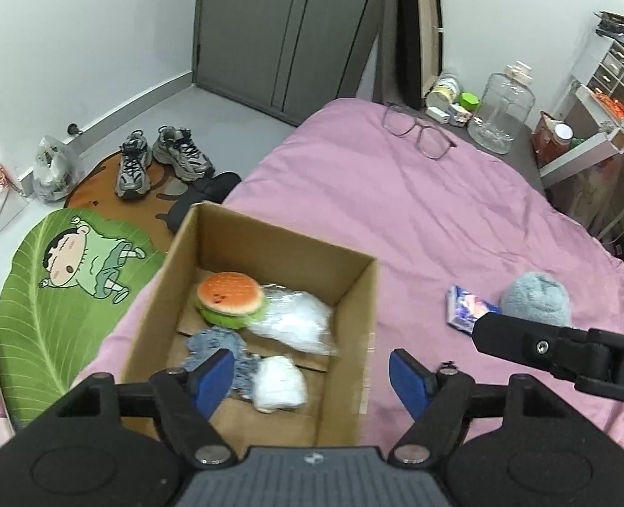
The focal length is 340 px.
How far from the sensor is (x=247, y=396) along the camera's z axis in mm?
252

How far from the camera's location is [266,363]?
265 mm

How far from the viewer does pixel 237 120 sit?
1290mm

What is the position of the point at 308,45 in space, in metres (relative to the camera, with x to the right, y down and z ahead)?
(-0.012, -0.758, 1.070)

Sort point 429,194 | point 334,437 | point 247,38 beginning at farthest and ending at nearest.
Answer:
point 247,38 > point 429,194 > point 334,437

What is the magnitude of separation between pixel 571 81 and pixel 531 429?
1.12m

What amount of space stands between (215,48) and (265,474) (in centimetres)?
156.0

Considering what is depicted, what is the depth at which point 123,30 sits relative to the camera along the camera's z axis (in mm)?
881

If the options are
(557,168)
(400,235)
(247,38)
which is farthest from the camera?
(247,38)

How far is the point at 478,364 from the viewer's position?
326 millimetres

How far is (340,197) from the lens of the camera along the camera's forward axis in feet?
1.41

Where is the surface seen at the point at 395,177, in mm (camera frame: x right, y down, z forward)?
(118, -109, 465)

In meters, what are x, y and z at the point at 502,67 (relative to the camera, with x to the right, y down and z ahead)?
(0.583, -0.586, 0.814)

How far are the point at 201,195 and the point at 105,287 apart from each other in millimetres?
366

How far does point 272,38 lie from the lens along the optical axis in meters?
1.11

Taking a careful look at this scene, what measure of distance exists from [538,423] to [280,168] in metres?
0.42

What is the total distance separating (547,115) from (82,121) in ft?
5.00

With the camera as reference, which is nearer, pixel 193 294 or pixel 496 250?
pixel 193 294

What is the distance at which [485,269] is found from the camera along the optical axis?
0.41m

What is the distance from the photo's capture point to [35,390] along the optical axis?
0.55 metres

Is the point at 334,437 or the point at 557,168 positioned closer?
the point at 334,437

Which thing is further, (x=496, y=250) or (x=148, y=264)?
(x=148, y=264)

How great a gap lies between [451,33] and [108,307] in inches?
48.72
